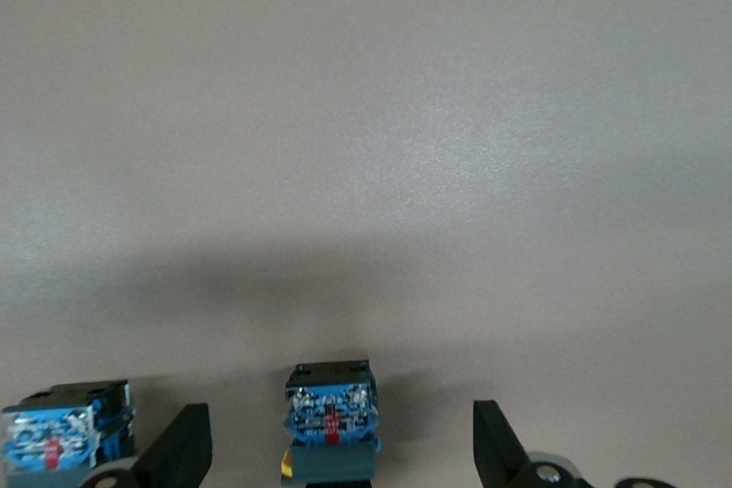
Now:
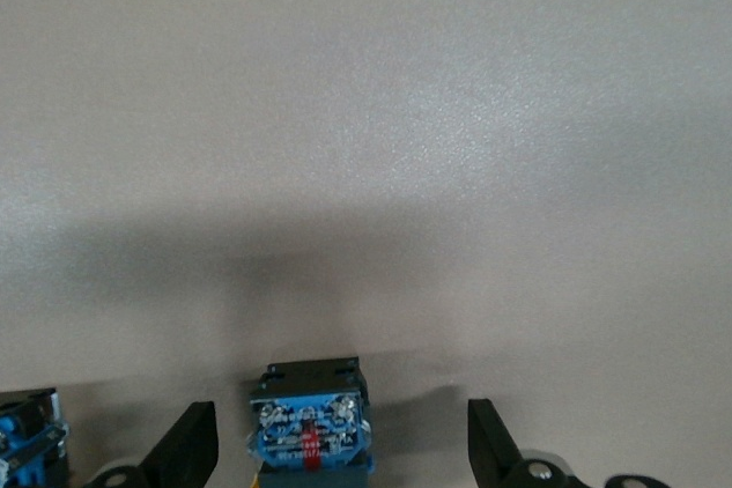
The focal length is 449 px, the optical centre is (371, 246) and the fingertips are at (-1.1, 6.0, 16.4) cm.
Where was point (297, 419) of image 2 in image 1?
[322, 403]
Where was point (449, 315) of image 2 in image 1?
[442, 326]
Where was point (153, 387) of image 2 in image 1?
[204, 381]
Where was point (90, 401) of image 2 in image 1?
[155, 391]
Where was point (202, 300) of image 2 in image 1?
[245, 311]
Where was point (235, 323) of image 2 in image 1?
[271, 330]
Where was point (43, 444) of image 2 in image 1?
[119, 424]
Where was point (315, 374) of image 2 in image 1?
[334, 371]
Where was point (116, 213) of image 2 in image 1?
[181, 242]
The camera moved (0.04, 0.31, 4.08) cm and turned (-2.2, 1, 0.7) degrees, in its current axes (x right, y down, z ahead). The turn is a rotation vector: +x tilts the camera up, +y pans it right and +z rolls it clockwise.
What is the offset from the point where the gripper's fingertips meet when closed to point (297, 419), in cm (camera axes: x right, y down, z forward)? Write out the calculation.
In image 1: (322, 403)
Lens distortion: small
Without the rotation = (322, 403) rotated by (2.2, -1, -0.7) degrees = (317, 385)
Parallax in y = 385 - 419 = -34 px
Pixels from centre = 385 - 246 = 139 px
Depth = (focal length × move down - pixels from centre × move ahead) / parallax = (449 × 0.31 - 139 × 4.08) / (-34) = (139.19 - 567.12) / (-34) = -427.93 / (-34) = 12.6 cm
Right of the camera = (x - centre x) × depth / focal length = (297 - 371) × 12.6 / 449 = -2.1 cm
Down from the camera = (y - centre y) × depth / focal length = (419 - 246) × 12.6 / 449 = 4.9 cm
Offset = (right, down, depth) - fingertips = (-2.1, 4.9, 12.6) - (-1.1, 6.0, 16.4) = (-1.0, -1.1, -3.8) cm
Would the fingertips close on that exact spot? maybe
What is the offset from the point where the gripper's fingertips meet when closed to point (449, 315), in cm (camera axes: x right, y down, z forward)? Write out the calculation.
In image 1: (442, 326)
Lens distortion: small
Without the rotation = (442, 326) rotated by (2.2, -1, -0.7) degrees = (434, 307)
Parallax in x = 434 - 449 = -15 px
Pixels from centre = 434 - 371 = 63 px
Depth = (focal length × move right - pixels from centre × move ahead) / parallax = (449 × 0.04 - 63 × 4.08) / (-15) = (17.96 - 257.04) / (-15) = -239.08 / (-15) = 15.9 cm
Right of the camera = (x - centre x) × depth / focal length = (449 - 371) × 15.9 / 449 = 2.8 cm
Down from the camera = (y - centre y) × depth / focal length = (315 - 246) × 15.9 / 449 = 2.4 cm
Offset = (right, down, depth) - fingertips = (2.8, 2.4, 15.9) - (-1.1, 6.0, 16.4) = (3.9, -3.6, -0.5) cm
Would the fingertips close on that exact spot? no
